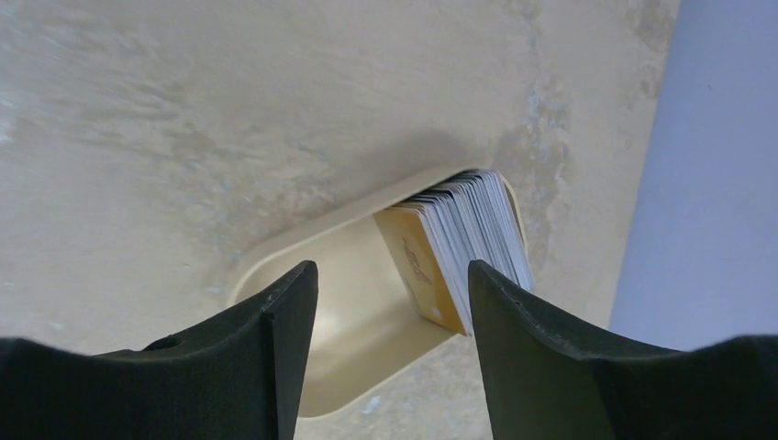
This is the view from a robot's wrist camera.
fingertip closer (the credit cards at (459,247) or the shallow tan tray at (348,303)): credit cards
